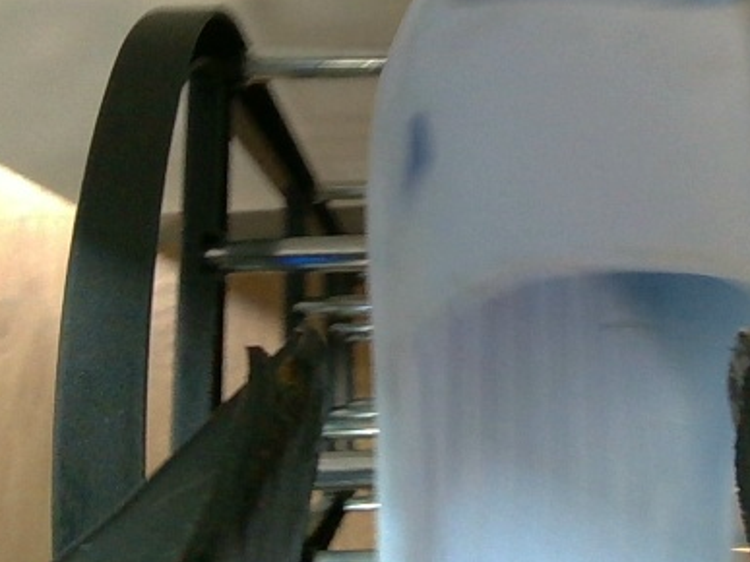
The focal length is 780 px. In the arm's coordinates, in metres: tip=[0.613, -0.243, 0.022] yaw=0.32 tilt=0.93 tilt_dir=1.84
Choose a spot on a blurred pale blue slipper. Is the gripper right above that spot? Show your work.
Blurred pale blue slipper: at (557, 297)
Spot straight below the gripper: (448, 428)
Offset right in the image ≈ 0.025 m
Offset up in the image ≈ 0.032 m
Image right, in the arm's axes = (cos(yaw), sin(yaw)) = (cos(0.32), sin(0.32)) = (0.949, 0.315)
Image up, in the arm's axes = (-sin(yaw), cos(yaw)) = (-0.315, 0.949)
Move = offset right · image right + offset up · image up = 0.025 · (0.949, 0.315) + 0.032 · (-0.315, 0.949) = (0.014, 0.038) m
Goal = tip + move = (0.613, -0.243) + (0.014, 0.038) = (0.627, -0.205) m
Length of the move = √(0.014² + 0.038²) = 0.040 m
Lined up (within 0.02 m)? 0.040 ≥ 0.02, so no
